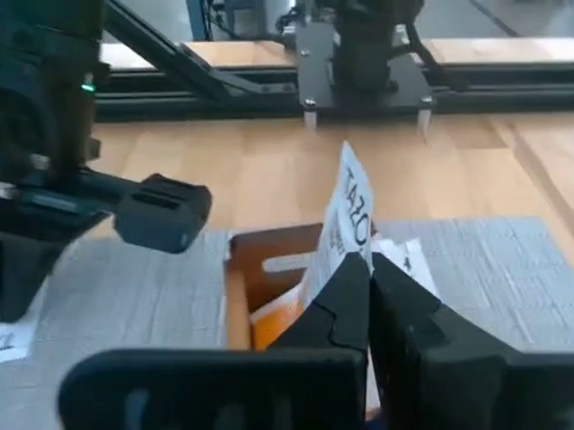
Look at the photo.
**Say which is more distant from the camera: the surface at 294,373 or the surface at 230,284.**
the surface at 230,284

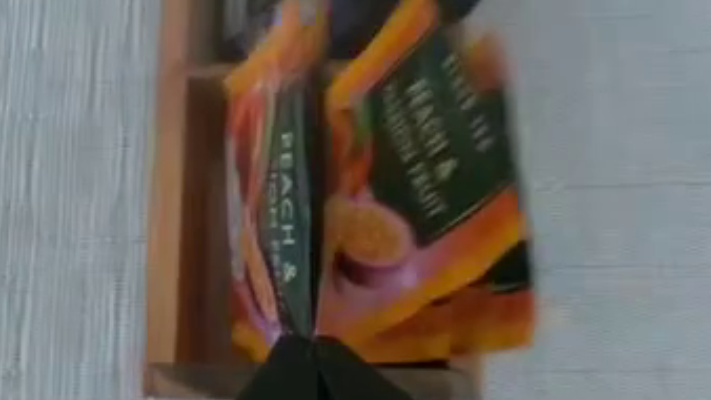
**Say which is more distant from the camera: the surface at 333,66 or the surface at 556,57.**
the surface at 556,57

